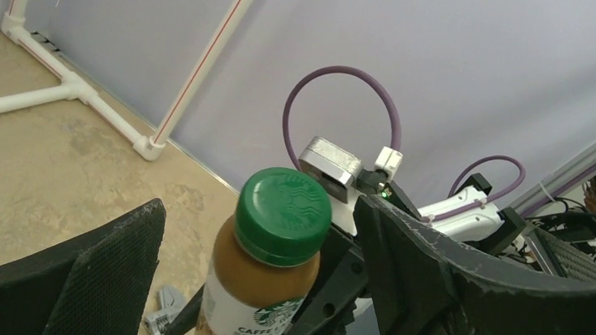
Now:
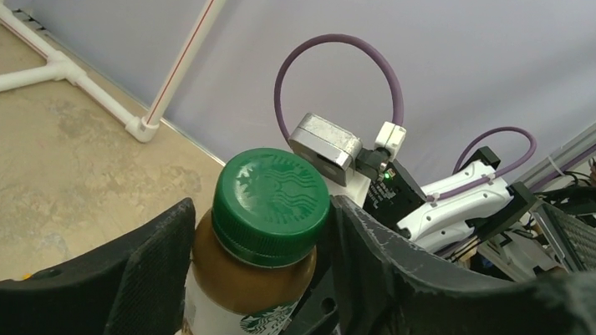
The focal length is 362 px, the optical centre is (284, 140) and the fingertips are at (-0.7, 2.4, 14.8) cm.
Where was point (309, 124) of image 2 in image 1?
[317, 146]
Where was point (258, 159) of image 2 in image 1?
[274, 176]
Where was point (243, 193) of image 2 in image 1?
[261, 204]
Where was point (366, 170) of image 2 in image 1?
[366, 188]
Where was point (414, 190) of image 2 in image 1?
[409, 209]
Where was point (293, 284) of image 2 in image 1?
[301, 283]
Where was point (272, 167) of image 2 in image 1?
[285, 183]
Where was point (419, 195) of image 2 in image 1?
[415, 214]
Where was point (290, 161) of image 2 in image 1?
[300, 179]
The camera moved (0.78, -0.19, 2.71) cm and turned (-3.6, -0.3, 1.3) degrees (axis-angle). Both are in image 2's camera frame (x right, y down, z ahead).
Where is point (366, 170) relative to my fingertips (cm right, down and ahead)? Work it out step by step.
Match in image 1: (366, 188)
Lens distortion: small
Corrected for the turn = (366, 188) rotated by (3.6, 0.3, -1.3) degrees = (368, 163)
Shift in y = 163 − 170 = -7 px, too small to triangulate
Depth by eye ≈ 22.9 cm
Right of the camera = (x − centre x) × depth / focal length = (366 − 284) × 22.9 / 362 = 5.2 cm
Down from the camera = (y − centre y) × depth / focal length = (170 − 140) × 22.9 / 362 = 1.9 cm
Offset = (right, down, depth) − fingertips = (5.2, 1.9, 22.9) − (-0.7, 2.4, 14.8) = (5.9, -0.5, 8.1) cm
Between the fingers? no
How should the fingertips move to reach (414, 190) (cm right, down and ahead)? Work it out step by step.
Match in image 1: (409, 209)
Lens distortion: small
Corrected for the turn = (409, 209) rotated by (3.6, 0.3, -1.3) degrees = (411, 183)
Shift in y = 183 − 190 = -7 px, too small to triangulate
Depth by eye ≈ 30.4 cm
Right of the camera = (x − centre x) × depth / focal length = (414 − 284) × 30.4 / 362 = 10.9 cm
Down from the camera = (y − centre y) × depth / focal length = (190 − 140) × 30.4 / 362 = 4.2 cm
Offset = (right, down, depth) − fingertips = (10.9, 4.2, 30.4) − (-0.7, 2.4, 14.8) = (11.6, 1.8, 15.6) cm
Between the fingers? no
